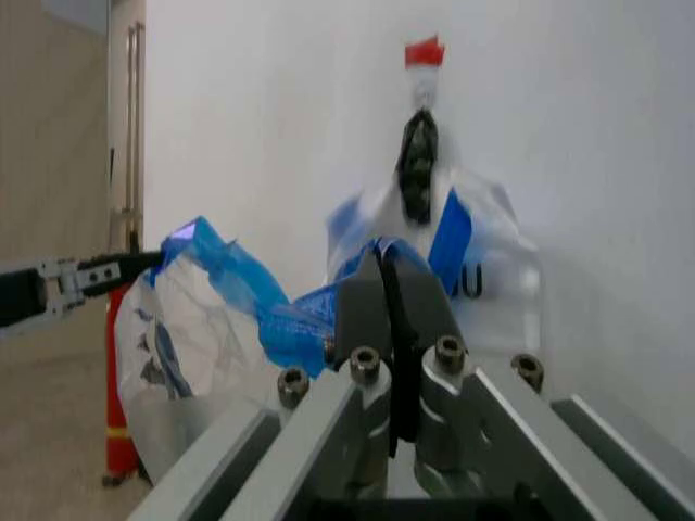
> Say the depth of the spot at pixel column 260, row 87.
0.693 m.
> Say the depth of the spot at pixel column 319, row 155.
0.609 m.
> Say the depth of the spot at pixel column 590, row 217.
0.391 m.
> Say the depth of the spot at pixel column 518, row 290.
0.378 m.
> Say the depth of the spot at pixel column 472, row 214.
0.393 m.
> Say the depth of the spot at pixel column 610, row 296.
0.380 m.
